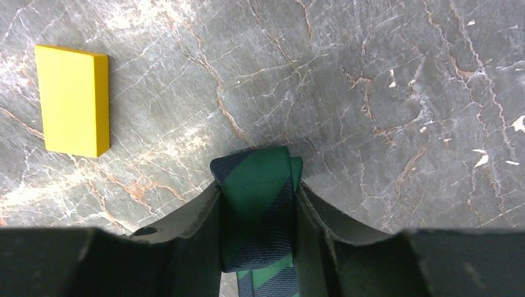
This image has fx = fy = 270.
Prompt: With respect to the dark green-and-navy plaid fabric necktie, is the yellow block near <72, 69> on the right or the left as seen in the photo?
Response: Left.

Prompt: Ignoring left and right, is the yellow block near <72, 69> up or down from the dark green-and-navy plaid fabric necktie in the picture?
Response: Up.

